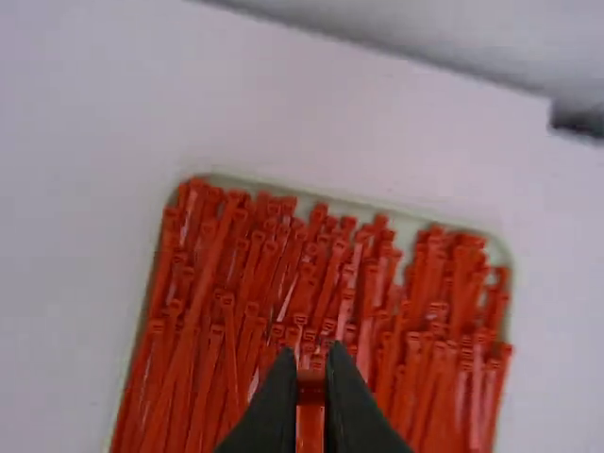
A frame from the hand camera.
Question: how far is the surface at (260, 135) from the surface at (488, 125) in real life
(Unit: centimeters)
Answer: approximately 19.0 cm

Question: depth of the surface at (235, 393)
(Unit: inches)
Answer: approximately 9.4 in

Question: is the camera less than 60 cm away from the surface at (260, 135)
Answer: yes

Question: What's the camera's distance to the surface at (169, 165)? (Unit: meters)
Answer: approximately 0.258 m

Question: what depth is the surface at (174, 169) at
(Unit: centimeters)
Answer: approximately 25.8 cm

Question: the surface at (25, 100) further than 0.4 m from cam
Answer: no

